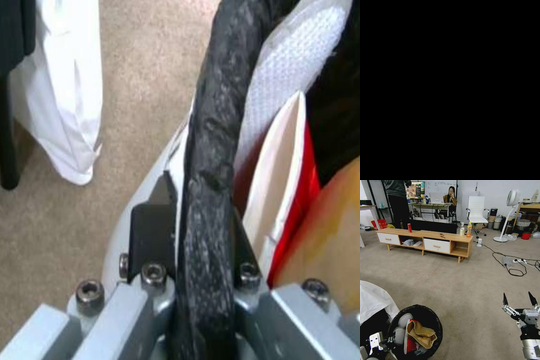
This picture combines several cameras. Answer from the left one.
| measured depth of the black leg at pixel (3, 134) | 38.8 centimetres |
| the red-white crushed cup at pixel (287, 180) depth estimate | 15.9 centimetres |
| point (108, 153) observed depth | 54.8 centimetres |
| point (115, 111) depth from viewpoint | 59.3 centimetres |
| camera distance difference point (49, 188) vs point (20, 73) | 9.0 centimetres |
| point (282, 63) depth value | 15.3 centimetres |
